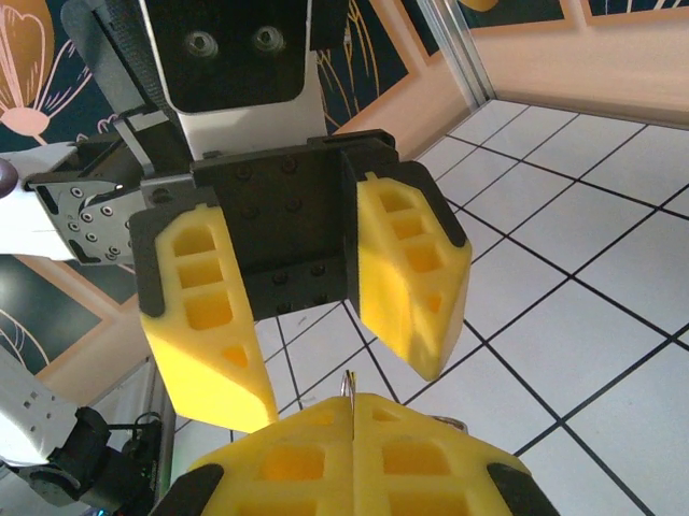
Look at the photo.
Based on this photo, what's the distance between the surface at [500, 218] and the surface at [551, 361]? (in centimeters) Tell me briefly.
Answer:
Around 20.8 cm, point to point.
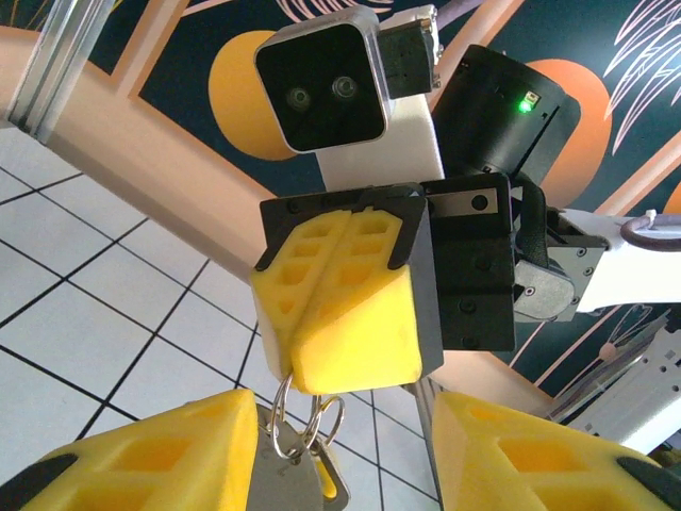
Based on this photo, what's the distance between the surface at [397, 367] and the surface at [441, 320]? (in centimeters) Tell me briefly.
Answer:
Around 5.8 cm, point to point.
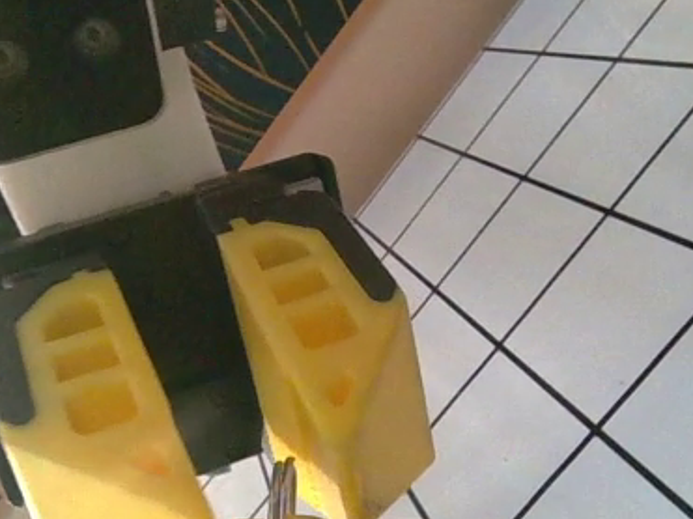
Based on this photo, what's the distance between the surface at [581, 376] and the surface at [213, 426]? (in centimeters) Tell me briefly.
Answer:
Around 26.8 cm, point to point.
